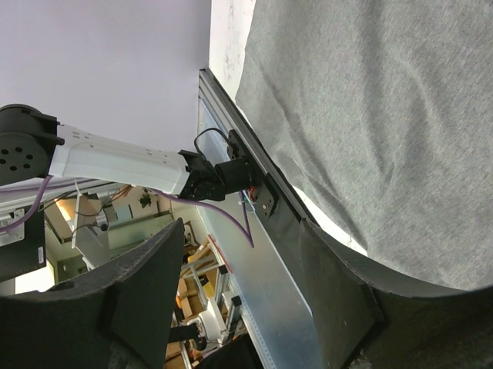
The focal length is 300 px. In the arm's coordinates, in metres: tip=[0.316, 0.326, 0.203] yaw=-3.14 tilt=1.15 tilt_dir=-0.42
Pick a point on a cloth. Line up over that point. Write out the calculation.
Cloth: at (365, 96)
Going straight down, the gripper lands at: (470, 160)
Offset right in the image ≈ -0.110 m
Offset up in the image ≈ 0.028 m
Image right, in the arm's axes = (cos(yaw), sin(yaw)) = (cos(-3.14), sin(-3.14)) = (-1.000, -0.002)
Image up, in the arm's axes = (-sin(yaw), cos(yaw)) = (0.002, -1.000)
Move = offset right × image right + offset up × image up = -0.110 × (-1.000, -0.002) + 0.028 × (0.002, -1.000) = (0.110, -0.028) m
Target = tip + move = (0.316, 0.326) + (0.110, -0.028) = (0.426, 0.298) m
Distance to move = √(0.110² + (-0.028)²) = 0.114 m
Lined up already (within 0.02 m)? 0.114 ≥ 0.02, so no
